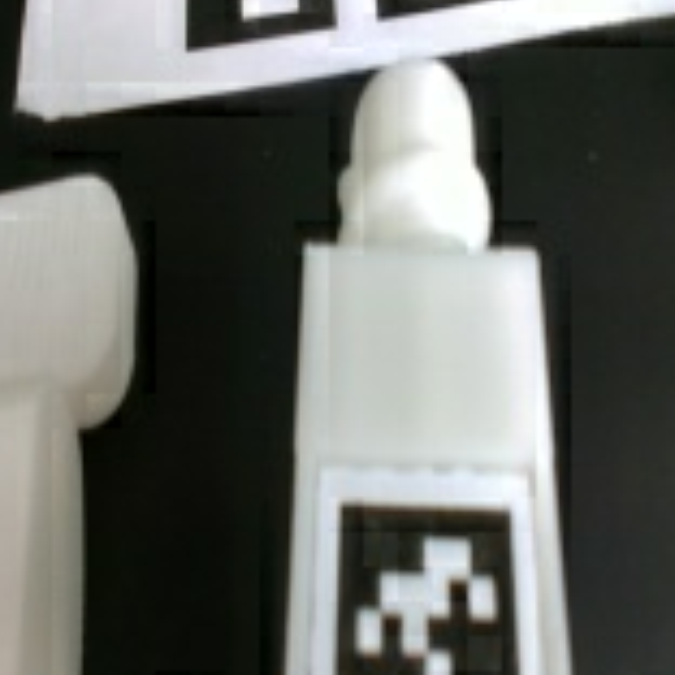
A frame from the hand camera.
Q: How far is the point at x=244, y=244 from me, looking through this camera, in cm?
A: Its depth is about 19.8 cm.
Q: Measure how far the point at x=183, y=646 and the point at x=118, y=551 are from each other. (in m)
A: Just about 0.023 m.
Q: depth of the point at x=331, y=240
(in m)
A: Around 0.197 m.
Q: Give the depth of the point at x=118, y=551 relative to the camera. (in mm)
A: It's about 172 mm away.
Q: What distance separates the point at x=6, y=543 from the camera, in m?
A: Approximately 0.142 m.
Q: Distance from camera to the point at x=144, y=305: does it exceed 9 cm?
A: yes
